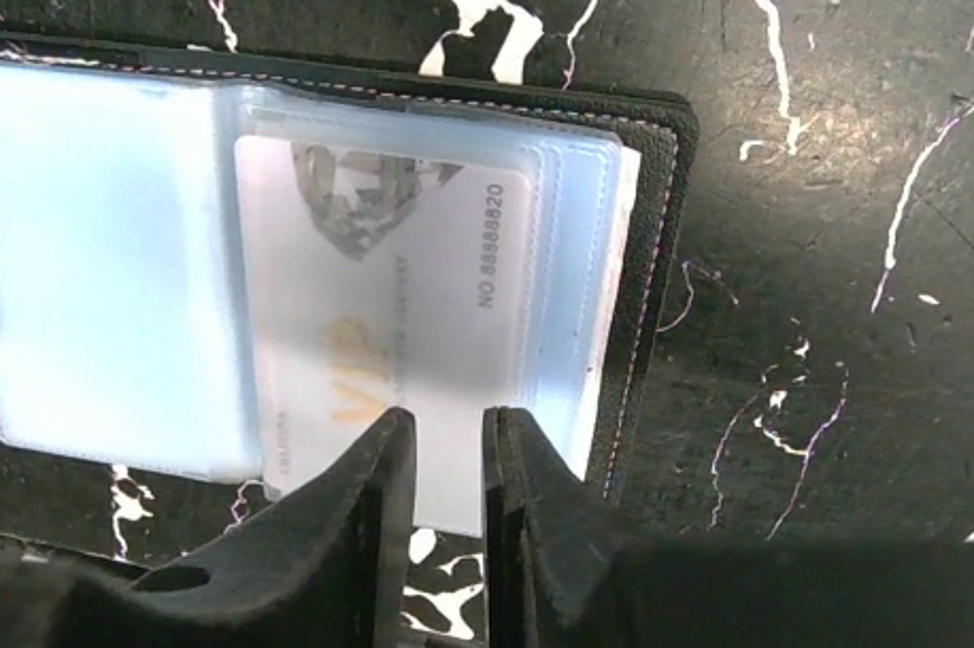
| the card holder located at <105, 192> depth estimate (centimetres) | 16.1 |
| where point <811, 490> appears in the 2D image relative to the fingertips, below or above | below |
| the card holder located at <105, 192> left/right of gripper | left |
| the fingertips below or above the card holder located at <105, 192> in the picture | below |
